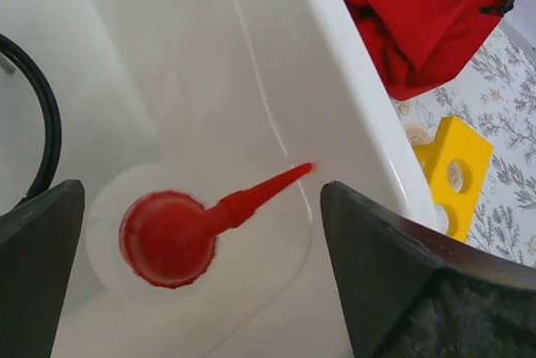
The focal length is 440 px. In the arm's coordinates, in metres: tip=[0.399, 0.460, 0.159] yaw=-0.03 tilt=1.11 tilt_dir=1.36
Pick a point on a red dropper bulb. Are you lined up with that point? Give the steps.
Red dropper bulb: at (171, 230)
Going straight down, the gripper lands at: (188, 192)
Gap right in the picture: about -0.007 m
Gap up in the picture: about -0.013 m
Picture right, in the arm's axes = (cos(yaw), sin(yaw)) = (cos(-0.03), sin(-0.03)) = (1.000, -0.030)
Picture up, in the arm's axes = (-sin(yaw), cos(yaw)) = (0.030, 1.000)
Move = gap right * picture right + gap up * picture up = -0.007 * (1.000, -0.030) + (-0.013) * (0.030, 1.000) = (-0.007, -0.013) m
New position = tip + move = (0.399, 0.460) + (-0.007, -0.013) = (0.392, 0.447) m
Length of the move = sqrt((-0.007)^2 + (-0.013)^2) = 0.015 m
Lined up (within 0.02 m)? 0.015 < 0.02, so yes
